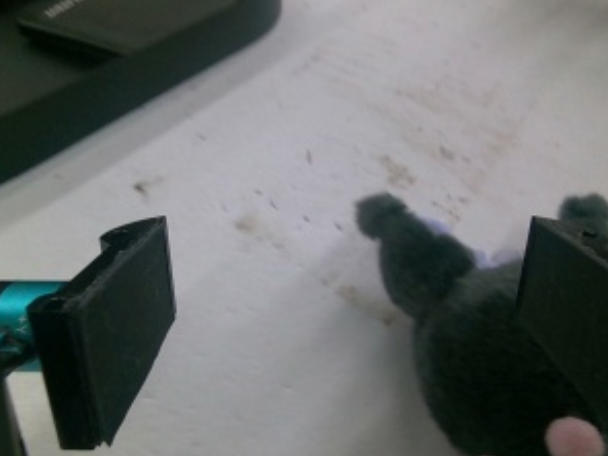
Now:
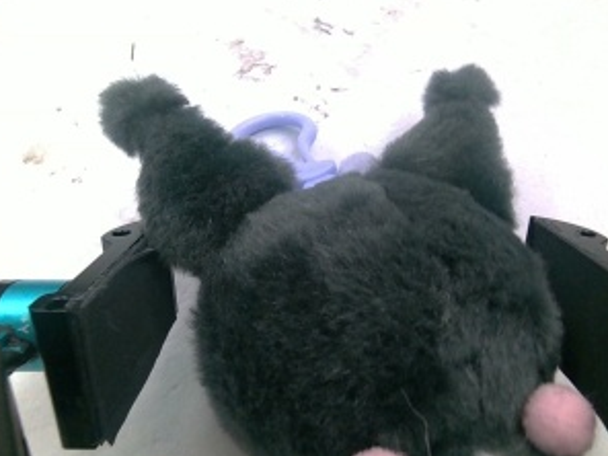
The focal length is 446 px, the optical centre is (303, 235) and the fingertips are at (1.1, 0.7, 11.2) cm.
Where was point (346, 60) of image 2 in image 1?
[467, 179]
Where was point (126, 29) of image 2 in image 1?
[302, 141]
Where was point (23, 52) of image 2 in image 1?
[227, 148]
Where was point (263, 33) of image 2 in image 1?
[404, 154]
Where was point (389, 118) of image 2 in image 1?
[504, 223]
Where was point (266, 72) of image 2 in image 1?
[409, 183]
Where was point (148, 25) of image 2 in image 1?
[318, 139]
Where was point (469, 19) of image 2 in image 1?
[552, 158]
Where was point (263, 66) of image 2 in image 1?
[407, 178]
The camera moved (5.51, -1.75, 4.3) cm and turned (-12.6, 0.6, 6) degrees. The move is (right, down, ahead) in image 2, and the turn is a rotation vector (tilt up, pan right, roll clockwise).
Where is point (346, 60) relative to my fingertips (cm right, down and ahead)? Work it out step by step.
Same point in image 1: (467, 179)
Lens distortion: small
Corrected for the turn = (467, 179) rotated by (12.6, -0.6, -6) degrees = (459, 57)
Disparity in x = 459 - 346 = 113 px
Pixels from centre = 459 - 303 = 156 px
Depth = (focal length × move right - pixels from centre × move ahead) / disparity = (446 × 5.51 - 156 × 4.3) / 113 = (2457.46 - 670.8) / 113 = 1786.66 / 113 = 15.8 cm
Right of the camera = (x - centre x) × depth / focal length = (346 - 303) × 15.8 / 446 = 1.5 cm
Down from the camera = (y - centre y) × depth / focal length = (60 - 235) × 15.8 / 446 = -6.2 cm
Offset = (right, down, depth) - fingertips = (1.5, -6.2, 15.8) - (1.1, 0.7, 11.2) = (0.4, -6.9, 4.6) cm
Would the fingertips close on that exact spot? no
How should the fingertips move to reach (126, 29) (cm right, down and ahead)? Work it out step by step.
Same point in image 1: (302, 141)
Lens distortion: small
Corrected for the turn = (302, 141) rotated by (12.6, -0.6, -6) degrees = (281, 33)
Disparity in x = 281 - 126 = 155 px
Pixels from centre = 281 - 303 = -22 px
Depth = (focal length × move right - pixels from centre × move ahead) / disparity = (446 × 5.51 - (-22) × 4.3) / 155 = (2457.46 - (-94.6)) / 155 = 2552.06 / 155 = 16.5 cm
Right of the camera = (x - centre x) × depth / focal length = (126 - 303) × 16.5 / 446 = -6.5 cm
Down from the camera = (y - centre y) × depth / focal length = (29 - 235) × 16.5 / 446 = -7.6 cm
Offset = (right, down, depth) - fingertips = (-6.5, -7.6, 16.5) - (1.1, 0.7, 11.2) = (-7.6, -8.3, 5.3) cm
Would the fingertips close on that exact spot? no
